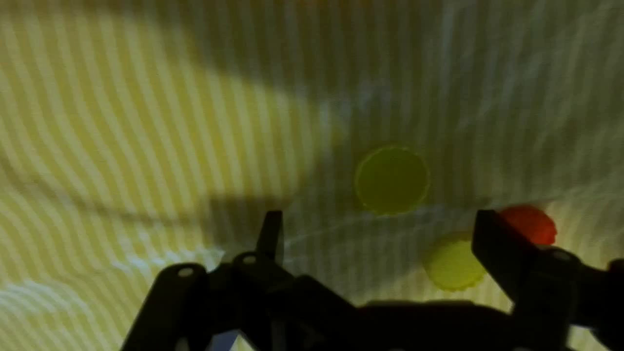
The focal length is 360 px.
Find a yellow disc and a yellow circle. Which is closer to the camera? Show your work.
Yellow disc: at (454, 268), depth ≈ 17.8 cm
Yellow circle: at (393, 172), depth ≈ 14.6 cm
Compare the depths: 14.6 < 17.8
Answer: yellow circle
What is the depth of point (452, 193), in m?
0.160
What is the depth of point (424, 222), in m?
0.166
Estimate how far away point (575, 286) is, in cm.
9.4
